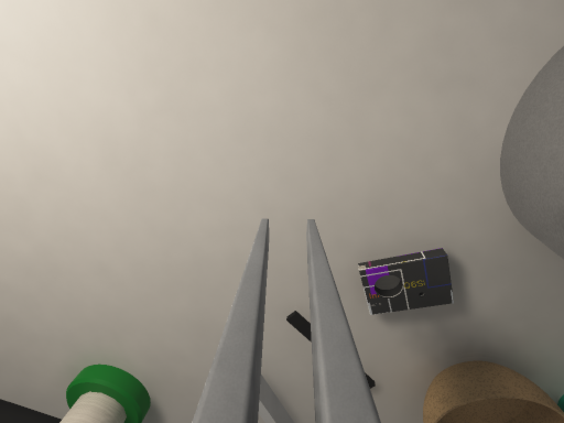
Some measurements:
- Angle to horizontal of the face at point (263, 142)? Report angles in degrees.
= 0
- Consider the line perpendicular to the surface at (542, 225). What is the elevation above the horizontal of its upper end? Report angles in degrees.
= 2
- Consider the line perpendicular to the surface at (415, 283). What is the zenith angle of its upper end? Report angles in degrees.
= 0
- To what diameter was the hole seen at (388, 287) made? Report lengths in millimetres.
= 22
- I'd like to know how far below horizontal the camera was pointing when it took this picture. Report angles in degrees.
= 66
